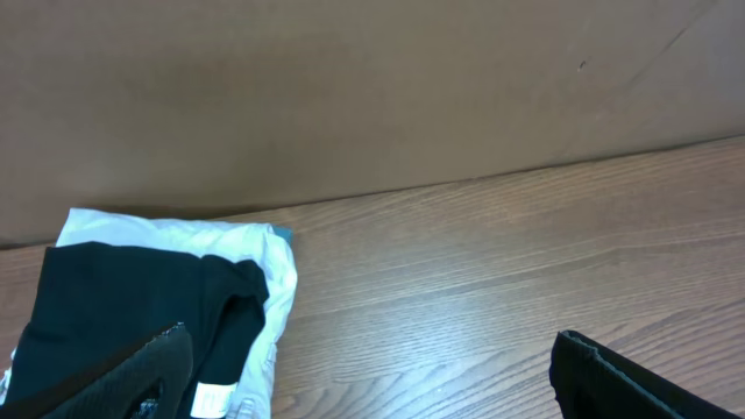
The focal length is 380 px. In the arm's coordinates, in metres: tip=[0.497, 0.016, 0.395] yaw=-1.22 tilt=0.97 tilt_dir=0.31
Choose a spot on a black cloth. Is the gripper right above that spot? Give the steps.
Black cloth: at (118, 291)
Spot straight below the gripper: (349, 405)
Offset right in the picture ≈ -0.216 m
Offset up in the picture ≈ 0.083 m
Picture right, in the arm's axes = (cos(yaw), sin(yaw)) = (cos(-1.22), sin(-1.22)) = (0.344, -0.939)
Picture up, in the arm's axes = (-sin(yaw), cos(yaw)) = (0.939, 0.344)
Move = offset right · picture right + offset up · picture up = -0.216 · (0.344, -0.939) + 0.083 · (0.939, 0.344) = (0.004, 0.231) m
Target = tip + move = (0.497, 0.016) + (0.004, 0.231) = (0.501, 0.247) m
Distance to move = √(0.004² + 0.231²) = 0.231 m
Lined up (within 0.02 m)? 0.231 ≥ 0.02, so no
